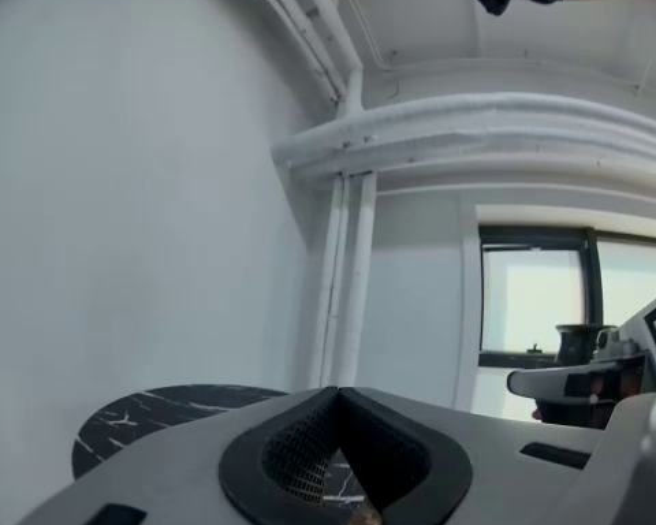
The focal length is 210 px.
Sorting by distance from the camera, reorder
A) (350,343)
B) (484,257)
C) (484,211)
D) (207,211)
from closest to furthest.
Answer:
(207,211)
(350,343)
(484,211)
(484,257)

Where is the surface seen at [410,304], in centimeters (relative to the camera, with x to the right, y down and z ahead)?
(46.0, 22.6, 108.1)

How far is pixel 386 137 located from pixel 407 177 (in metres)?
0.342

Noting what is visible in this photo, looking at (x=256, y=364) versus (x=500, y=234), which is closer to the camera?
(x=256, y=364)

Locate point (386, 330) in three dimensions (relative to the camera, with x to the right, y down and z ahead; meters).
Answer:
(0.329, 0.378, 1.094)

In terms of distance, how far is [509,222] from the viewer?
3.605ft

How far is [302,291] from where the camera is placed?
1370mm

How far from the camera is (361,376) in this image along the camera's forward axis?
1069mm

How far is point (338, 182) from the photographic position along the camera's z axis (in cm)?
127.3

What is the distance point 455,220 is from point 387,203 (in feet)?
1.439

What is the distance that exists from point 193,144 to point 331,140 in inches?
25.83

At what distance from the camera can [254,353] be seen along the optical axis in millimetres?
997

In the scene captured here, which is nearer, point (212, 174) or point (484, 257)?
point (212, 174)

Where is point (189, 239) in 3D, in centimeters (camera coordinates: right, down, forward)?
(-55.9, -10.2, 75.1)

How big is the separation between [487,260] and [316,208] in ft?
4.093

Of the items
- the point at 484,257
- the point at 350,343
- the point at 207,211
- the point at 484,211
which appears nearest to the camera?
the point at 207,211

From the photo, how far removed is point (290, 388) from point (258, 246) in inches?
36.96

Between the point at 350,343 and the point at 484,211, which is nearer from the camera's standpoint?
the point at 350,343

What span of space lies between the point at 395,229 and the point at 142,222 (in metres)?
1.247

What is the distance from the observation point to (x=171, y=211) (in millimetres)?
687

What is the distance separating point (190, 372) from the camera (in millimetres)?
689

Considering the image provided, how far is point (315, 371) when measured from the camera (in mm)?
991

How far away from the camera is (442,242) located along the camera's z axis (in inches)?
43.03
